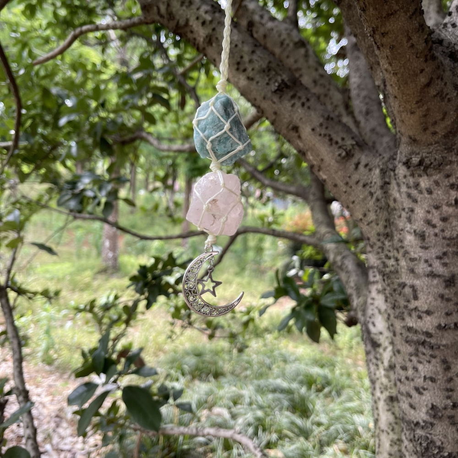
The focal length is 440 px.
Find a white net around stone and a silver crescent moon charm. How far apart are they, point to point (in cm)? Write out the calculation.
White net around stone: at (216, 204), depth ≈ 28.4 cm
Silver crescent moon charm: at (195, 292), depth ≈ 29.4 cm
Gap in the image plane ≈ 6.0 cm
Depth gap = 29.4 - 28.4 = 1.0 cm
Distance = sqrt(gap in the image plane^2 + depth gap^2) = sqrt(6.0^2 + 1.0^2) = 6.1 cm
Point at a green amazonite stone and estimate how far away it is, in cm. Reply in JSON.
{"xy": [220, 129], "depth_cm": 27.1}
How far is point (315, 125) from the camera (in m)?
0.325
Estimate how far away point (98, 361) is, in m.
0.399
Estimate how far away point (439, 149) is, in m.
0.272
